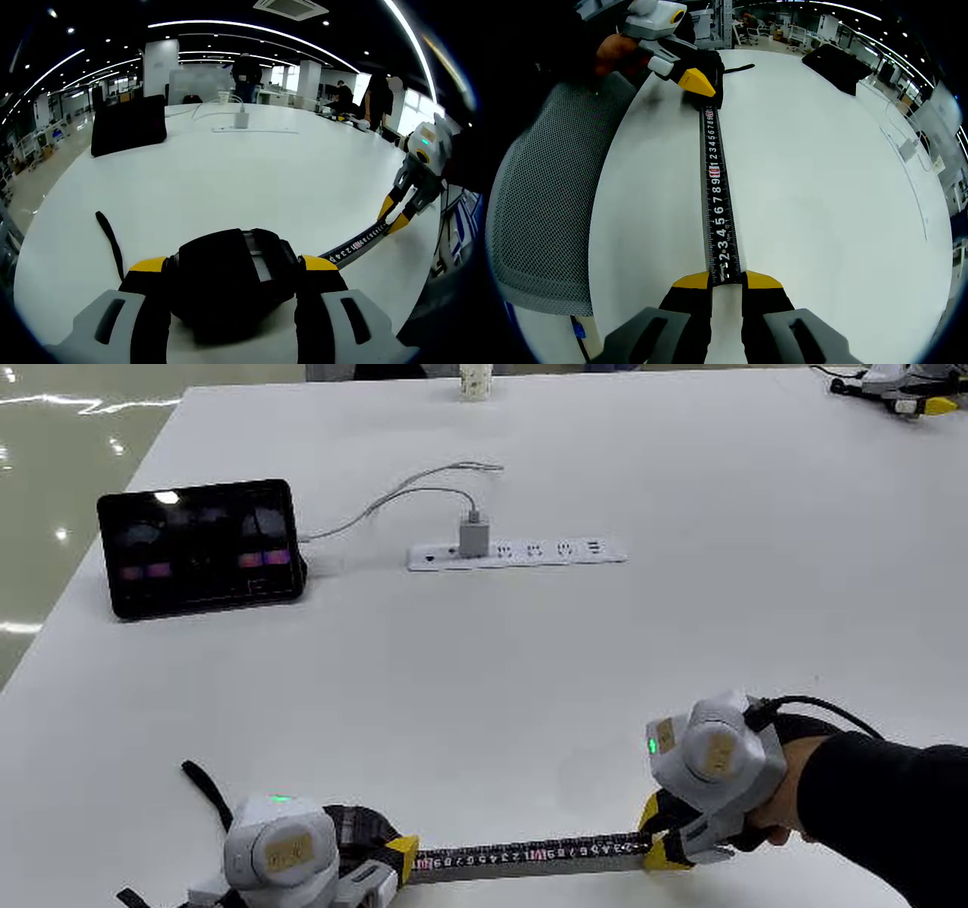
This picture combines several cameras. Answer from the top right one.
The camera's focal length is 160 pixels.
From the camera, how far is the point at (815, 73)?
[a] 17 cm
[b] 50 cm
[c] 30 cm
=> [c] 30 cm
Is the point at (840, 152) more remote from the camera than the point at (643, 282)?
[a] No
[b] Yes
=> [b] Yes
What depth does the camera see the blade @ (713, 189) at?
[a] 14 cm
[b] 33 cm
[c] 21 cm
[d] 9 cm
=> [a] 14 cm
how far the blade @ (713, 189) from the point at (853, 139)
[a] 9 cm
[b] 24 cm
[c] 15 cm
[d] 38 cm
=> [b] 24 cm
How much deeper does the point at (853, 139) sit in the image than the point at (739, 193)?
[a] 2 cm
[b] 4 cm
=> [b] 4 cm
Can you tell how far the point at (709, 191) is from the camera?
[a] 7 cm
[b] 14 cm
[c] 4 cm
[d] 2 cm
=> [b] 14 cm
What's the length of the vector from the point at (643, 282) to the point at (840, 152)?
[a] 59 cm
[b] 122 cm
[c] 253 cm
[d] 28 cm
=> [d] 28 cm
